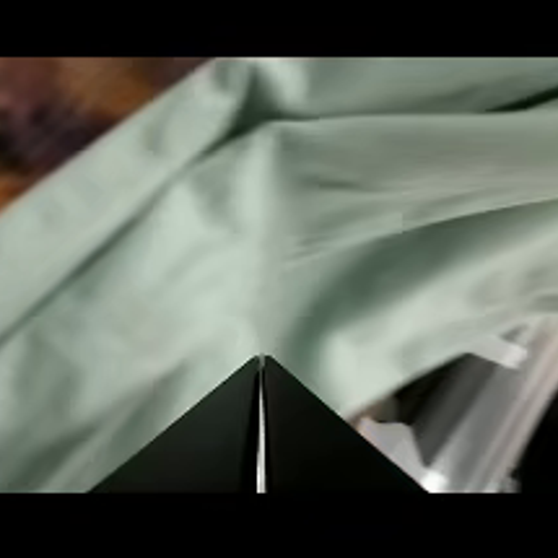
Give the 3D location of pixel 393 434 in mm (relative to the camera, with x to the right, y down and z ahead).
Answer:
(74, 101, 407)

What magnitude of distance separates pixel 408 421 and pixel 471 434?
0.10 metres

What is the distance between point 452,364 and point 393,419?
72 mm

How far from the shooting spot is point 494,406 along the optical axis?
20.63 inches

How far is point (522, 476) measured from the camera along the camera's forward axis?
1.816 feet

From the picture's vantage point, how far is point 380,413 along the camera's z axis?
1.262 ft

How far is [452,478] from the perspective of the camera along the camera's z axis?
503mm

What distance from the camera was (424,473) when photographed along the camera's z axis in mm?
447

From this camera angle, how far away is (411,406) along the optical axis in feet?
1.36

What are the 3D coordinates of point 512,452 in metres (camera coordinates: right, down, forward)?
(0.193, 0.144, 0.519)

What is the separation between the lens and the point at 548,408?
542 millimetres

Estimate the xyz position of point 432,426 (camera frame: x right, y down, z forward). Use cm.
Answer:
(10.8, 10.5, 44.4)

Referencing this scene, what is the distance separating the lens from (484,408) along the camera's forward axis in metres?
0.50

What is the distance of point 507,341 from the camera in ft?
1.61

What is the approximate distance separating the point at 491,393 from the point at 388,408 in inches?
5.96
